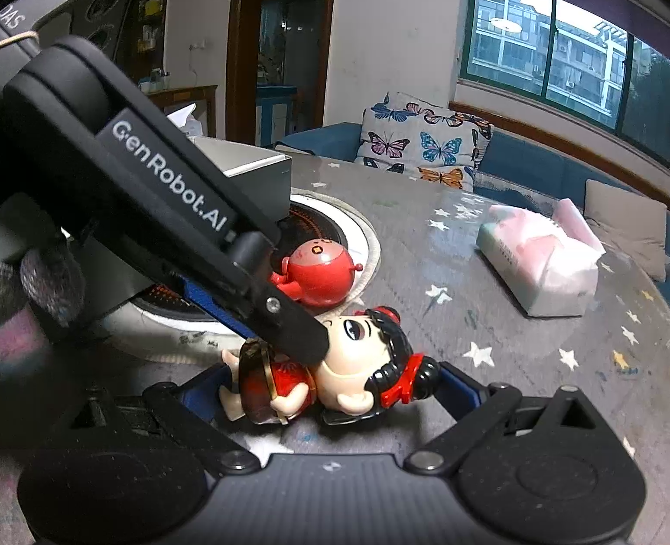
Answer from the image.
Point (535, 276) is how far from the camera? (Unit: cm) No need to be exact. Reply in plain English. Point (535, 276) appears at a camera distance of 24 cm.
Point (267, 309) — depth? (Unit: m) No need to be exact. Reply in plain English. Along the camera's viewing axis, point (267, 309) is 0.11 m out.
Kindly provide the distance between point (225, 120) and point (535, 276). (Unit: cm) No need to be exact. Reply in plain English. Point (225, 120) and point (535, 276) sit about 271 cm from each other.
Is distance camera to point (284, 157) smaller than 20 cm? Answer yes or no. No.
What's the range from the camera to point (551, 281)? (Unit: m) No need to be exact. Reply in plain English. Point (551, 281) sits 0.23 m from the camera.
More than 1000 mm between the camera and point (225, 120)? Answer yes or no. Yes.
